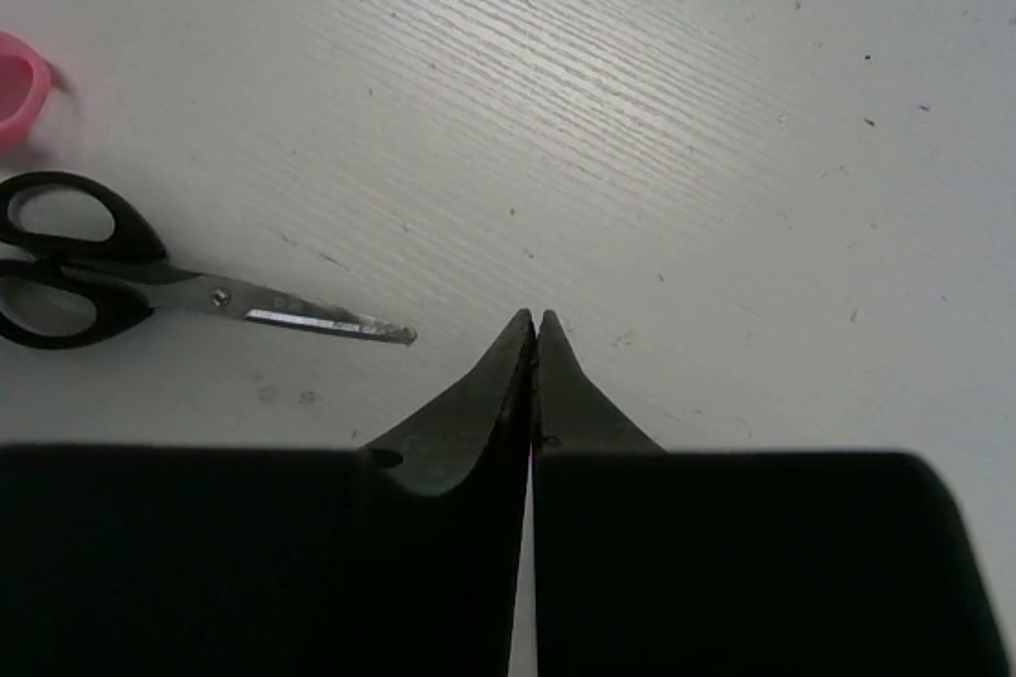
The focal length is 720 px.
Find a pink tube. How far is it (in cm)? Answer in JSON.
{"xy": [10, 70], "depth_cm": 23.9}
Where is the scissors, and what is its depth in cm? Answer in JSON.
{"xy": [120, 273], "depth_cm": 26.0}
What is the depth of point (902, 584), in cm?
3.0
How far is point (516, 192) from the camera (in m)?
0.27
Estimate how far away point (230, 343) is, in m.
0.27
